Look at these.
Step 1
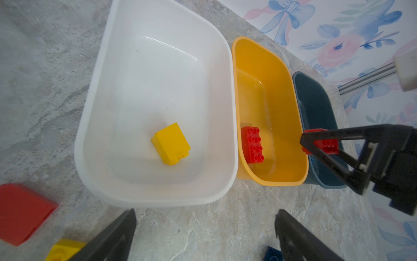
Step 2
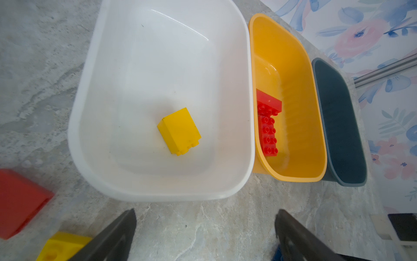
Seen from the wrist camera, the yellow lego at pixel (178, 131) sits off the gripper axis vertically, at 1.8 cm up.
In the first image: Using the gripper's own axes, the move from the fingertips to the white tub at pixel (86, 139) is 9.5 cm to the left, 3.0 cm up and 4.4 cm forward.
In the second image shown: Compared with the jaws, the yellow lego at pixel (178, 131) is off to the left.
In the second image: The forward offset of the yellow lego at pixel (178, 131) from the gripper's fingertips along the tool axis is 8.4 cm.
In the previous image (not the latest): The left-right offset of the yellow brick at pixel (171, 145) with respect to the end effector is 4.0 cm to the left.
